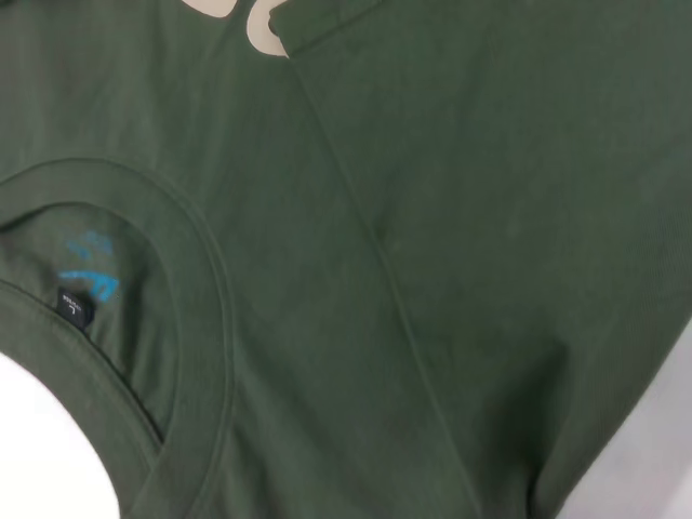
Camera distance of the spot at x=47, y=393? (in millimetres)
I'd estimate 295 millimetres.

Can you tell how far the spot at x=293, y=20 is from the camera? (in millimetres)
I'd say 273 millimetres.

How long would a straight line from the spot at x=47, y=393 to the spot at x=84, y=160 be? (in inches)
Roughly 4.2 inches.

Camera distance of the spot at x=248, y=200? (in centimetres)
27.6 centimetres from the camera.

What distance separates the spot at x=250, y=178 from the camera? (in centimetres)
Maybe 27.7 centimetres.

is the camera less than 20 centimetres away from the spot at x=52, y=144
no

